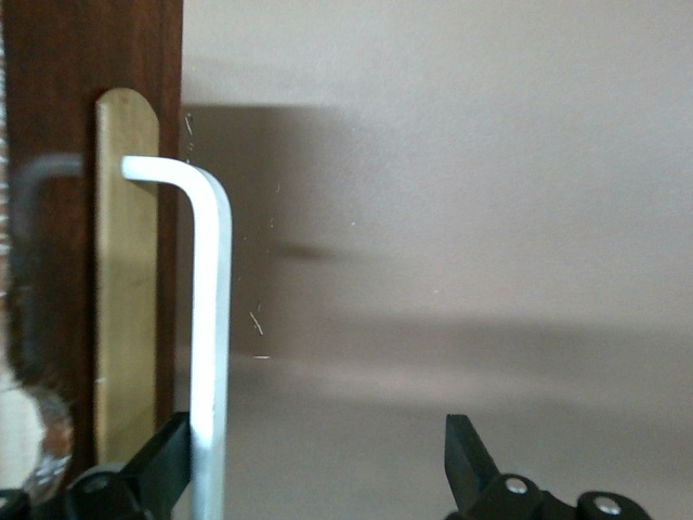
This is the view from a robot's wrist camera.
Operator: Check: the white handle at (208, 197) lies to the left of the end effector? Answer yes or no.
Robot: Yes.
